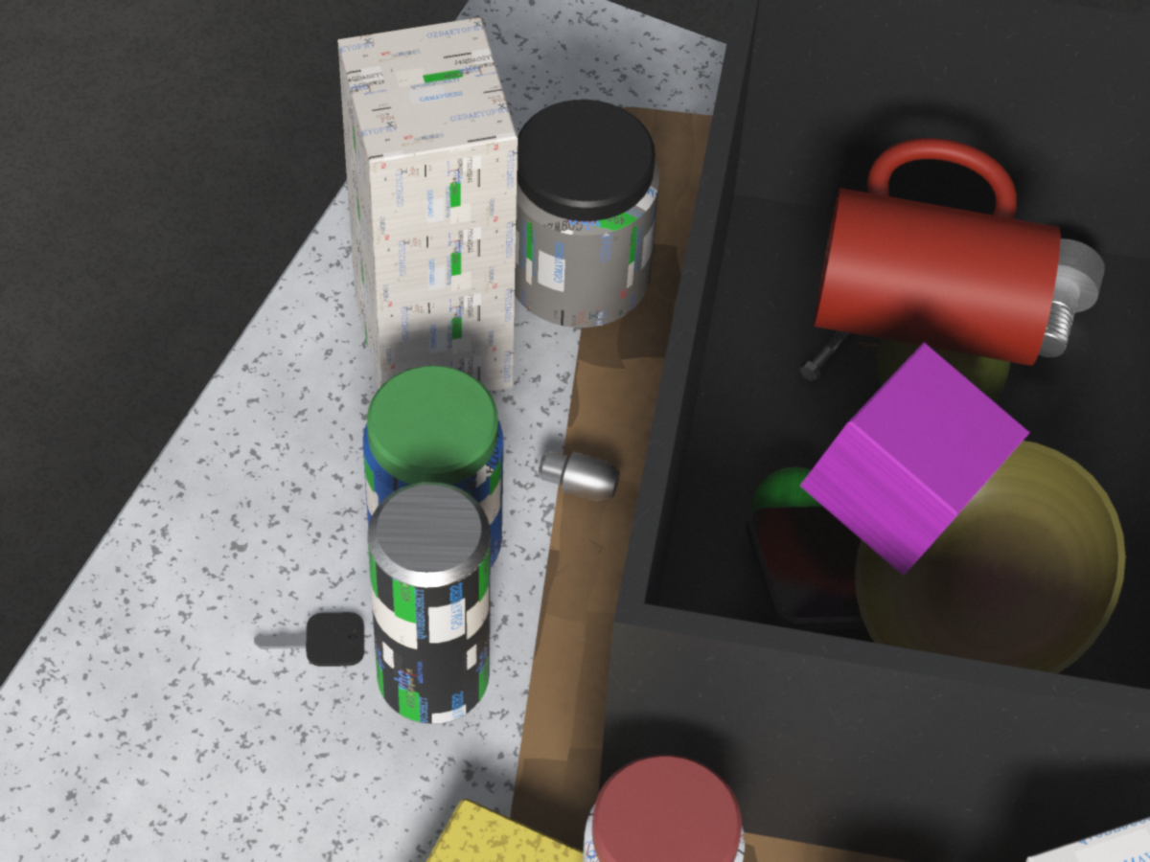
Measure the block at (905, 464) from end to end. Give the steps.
Physical size ≈ 8.4 cm
Edges: (850, 528), (974, 386)
Size in the image = sqrt((974 - 850)^2 + (528 - 386)^2) = 189 px
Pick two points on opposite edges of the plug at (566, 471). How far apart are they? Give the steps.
Physical size ≈ 4.0 cm
Edges: (539, 464), (617, 485)
Size in the image = sqrt((617 - 539)^2 + (485 - 464)^2) = 81 px
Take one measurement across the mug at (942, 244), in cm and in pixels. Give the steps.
Physical size ≈ 10.6 cm
Edges: (831, 224), (1057, 265)
Size in the image = sqrt((1057 - 831)^2 + (265 - 224)^2) = 230 px
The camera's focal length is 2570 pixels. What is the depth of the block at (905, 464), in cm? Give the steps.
Distance from the camera = focal length * physical size / size in the image = 2570 * 8.4 / 189 = 114.2 cm
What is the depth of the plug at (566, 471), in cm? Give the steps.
Distance from the camera = focal length * physical size / size in the image = 2570 * 4.0 / 81 = 126.9 cm
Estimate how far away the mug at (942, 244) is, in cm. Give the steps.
Distance from the camera = focal length * physical size / size in the image = 2570 * 10.6 / 230 = 118.4 cm
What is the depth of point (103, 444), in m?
2.089
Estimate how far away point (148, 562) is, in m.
1.248
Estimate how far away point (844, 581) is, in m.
1.184
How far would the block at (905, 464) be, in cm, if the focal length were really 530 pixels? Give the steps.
Distance from the camera = focal length * physical size / size in the image = 530 * 8.4 / 189 = 23.6 cm
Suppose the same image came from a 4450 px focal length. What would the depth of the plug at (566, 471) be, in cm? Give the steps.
Distance from the camera = focal length * physical size / size in the image = 4450 * 4.0 / 81 = 219.8 cm
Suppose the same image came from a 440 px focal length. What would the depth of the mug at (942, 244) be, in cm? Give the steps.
Distance from the camera = focal length * physical size / size in the image = 440 * 10.6 / 230 = 20.3 cm
